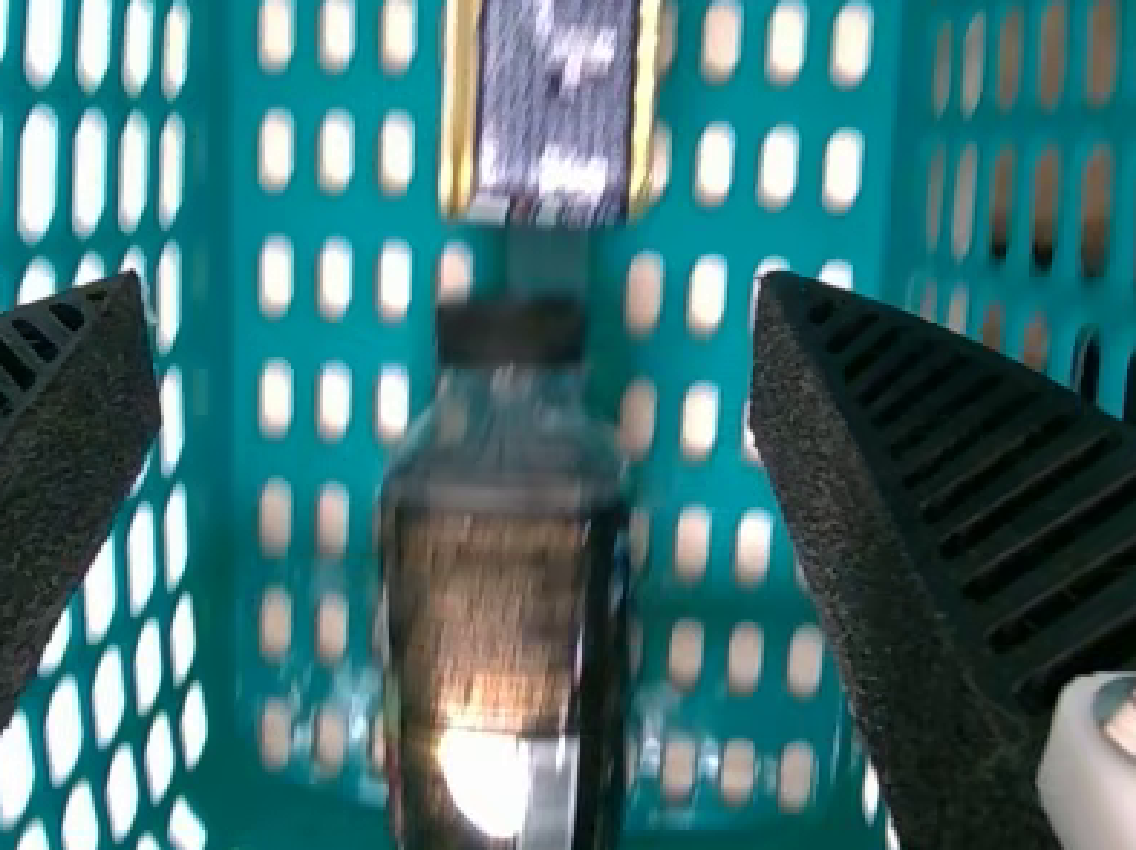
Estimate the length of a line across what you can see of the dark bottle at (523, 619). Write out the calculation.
True span ≈ 5.9 cm
Edges: (387, 619), (624, 619)
Span in the image = 624 − 387 = 237 px
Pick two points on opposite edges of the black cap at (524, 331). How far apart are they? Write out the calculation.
True span ≈ 3.7 cm
Edges: (436, 331), (583, 331)
Span in the image = 583 − 436 = 147 px
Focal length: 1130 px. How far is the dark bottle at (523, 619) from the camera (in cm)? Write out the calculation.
Depth = focal length × true span / span in the image = 1130 × 5.9 / 237 = 28.1 cm
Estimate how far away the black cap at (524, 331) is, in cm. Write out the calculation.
Depth = focal length × true span / span in the image = 1130 × 3.7 / 147 = 28.4 cm
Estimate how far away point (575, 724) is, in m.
0.275
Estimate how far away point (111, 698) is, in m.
0.291
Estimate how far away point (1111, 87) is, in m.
0.207
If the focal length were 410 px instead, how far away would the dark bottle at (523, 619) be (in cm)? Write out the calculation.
Depth = focal length × true span / span in the image = 410 × 5.9 / 237 = 10.2 cm
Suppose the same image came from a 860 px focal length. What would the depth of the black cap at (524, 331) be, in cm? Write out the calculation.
Depth = focal length × true span / span in the image = 860 × 3.7 / 147 = 21.6 cm
